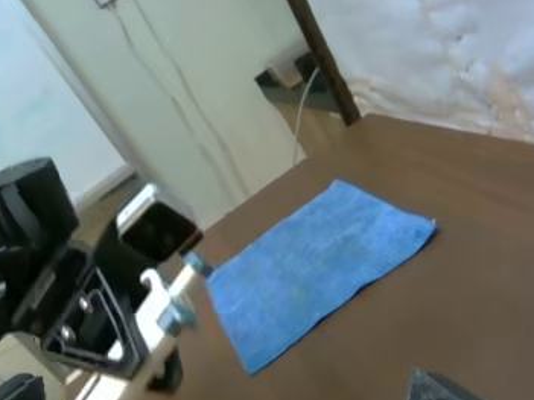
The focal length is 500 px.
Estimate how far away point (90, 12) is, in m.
1.51
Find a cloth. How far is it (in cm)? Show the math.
Position in the image: (346, 239)
Edges: (225, 329), (390, 205)
Span in pixels = √((390 - 225)² + (329 - 205)²) = 206 px
Actual span ≈ 30.8 cm
Depth = focal length × actual span / span in pixels = 500 × 30.8 / 206 = 74.8 cm
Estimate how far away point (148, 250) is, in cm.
35.1
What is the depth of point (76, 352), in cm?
31.3
